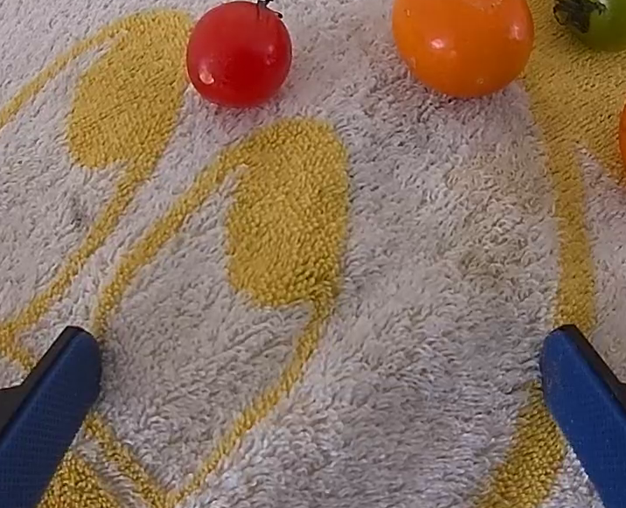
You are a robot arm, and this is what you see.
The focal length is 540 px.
[request] What's the depth to the lone red tomato @ column 239, row 52 in cm?
[reply] 12.0 centimeters.
[request] What's the depth to the surface at column 361, row 435 in cm?
[reply] 10.7 centimeters.
[request] What's the depth to the surface at column 384, row 268 in cm?
[reply] 12.1 centimeters.
[request] What's the depth to the surface at column 96, row 373 in cm?
[reply] 11.2 centimeters.
[request] What's the depth to the surface at column 136, row 294 in cm?
[reply] 12.1 centimeters.
[request] What's the depth to the surface at column 73, row 288 in cm?
[reply] 12.1 centimeters.
